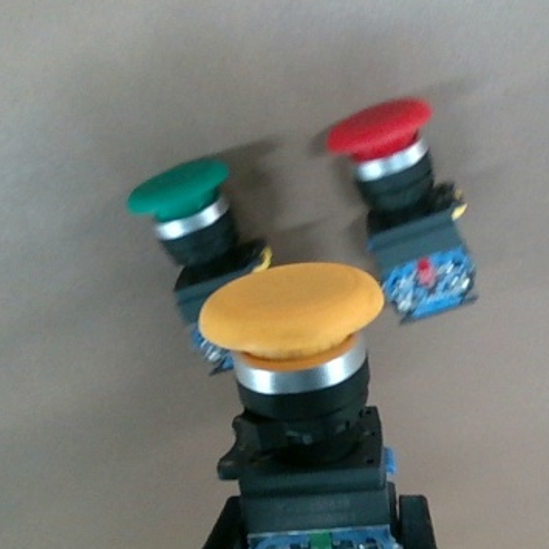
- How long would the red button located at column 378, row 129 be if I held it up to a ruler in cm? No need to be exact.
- Approx. 4 centimetres
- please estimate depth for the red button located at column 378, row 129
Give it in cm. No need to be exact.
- Approx. 20 centimetres
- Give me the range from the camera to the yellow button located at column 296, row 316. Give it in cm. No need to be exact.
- Approx. 12 centimetres
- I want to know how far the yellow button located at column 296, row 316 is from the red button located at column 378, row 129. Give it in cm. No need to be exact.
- Approx. 10 centimetres
